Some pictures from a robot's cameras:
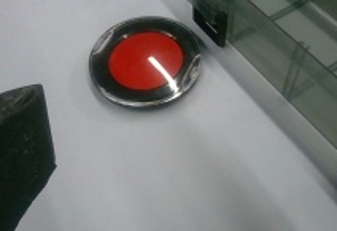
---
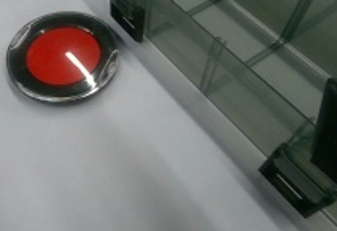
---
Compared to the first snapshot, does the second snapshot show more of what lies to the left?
no
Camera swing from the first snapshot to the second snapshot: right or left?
right
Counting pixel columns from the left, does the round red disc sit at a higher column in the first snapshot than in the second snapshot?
yes
